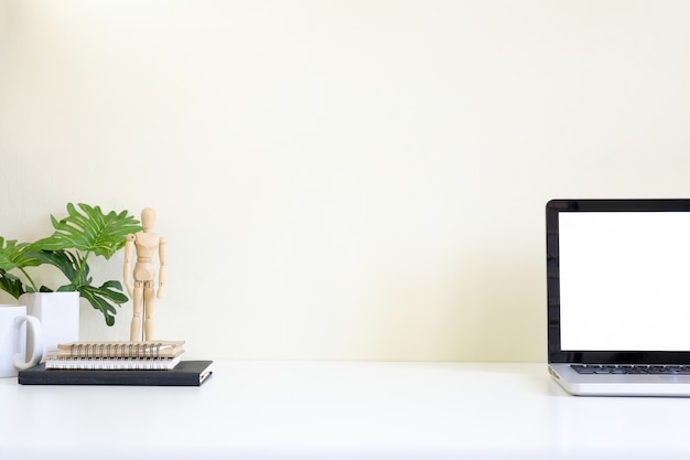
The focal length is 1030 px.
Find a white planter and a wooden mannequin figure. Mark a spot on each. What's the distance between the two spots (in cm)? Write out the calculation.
White planter: at (54, 316), depth ~ 130.9 cm
Wooden mannequin figure: at (144, 275), depth ~ 134.4 cm
Gap across the image ~ 11.9 cm
Depth gap = 134.4 - 130.9 = 3.5 cm
Total distance = sqrt(gap across the image**2 + depth gap**2) = sqrt(11.9**2 + 3.5**2) = 12.4 cm
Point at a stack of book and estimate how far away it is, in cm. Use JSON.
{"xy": [118, 365], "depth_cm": 122.4}
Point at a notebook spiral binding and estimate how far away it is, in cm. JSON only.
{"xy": [115, 350], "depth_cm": 122.8}
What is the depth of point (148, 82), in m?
1.438
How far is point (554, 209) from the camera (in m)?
1.265
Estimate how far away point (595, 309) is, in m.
1.258
